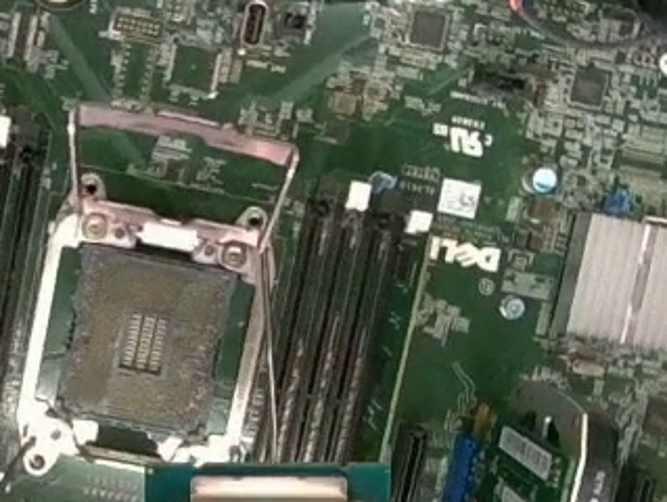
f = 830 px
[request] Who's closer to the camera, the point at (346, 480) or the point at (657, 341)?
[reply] the point at (346, 480)
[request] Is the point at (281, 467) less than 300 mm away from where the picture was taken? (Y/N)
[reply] Y
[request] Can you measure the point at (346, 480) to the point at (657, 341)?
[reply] about 179 mm
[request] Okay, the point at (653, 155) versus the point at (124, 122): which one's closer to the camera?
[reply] the point at (124, 122)
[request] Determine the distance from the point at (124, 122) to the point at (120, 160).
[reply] about 14 mm
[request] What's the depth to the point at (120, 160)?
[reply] about 270 mm
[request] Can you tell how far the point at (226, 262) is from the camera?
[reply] about 272 mm
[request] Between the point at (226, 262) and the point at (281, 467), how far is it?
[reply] about 128 mm
